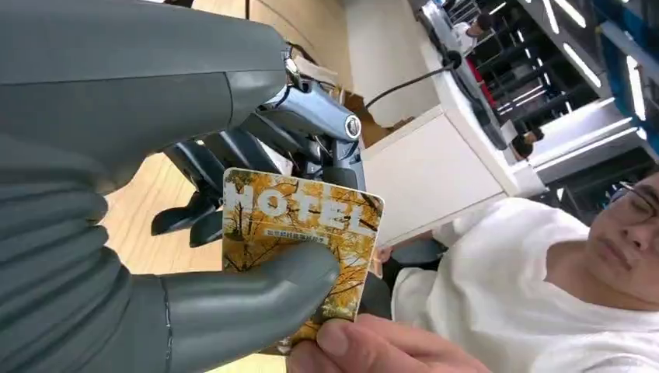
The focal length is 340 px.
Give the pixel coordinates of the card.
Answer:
(298, 232)

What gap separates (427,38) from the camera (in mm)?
460

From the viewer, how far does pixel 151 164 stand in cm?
33.0
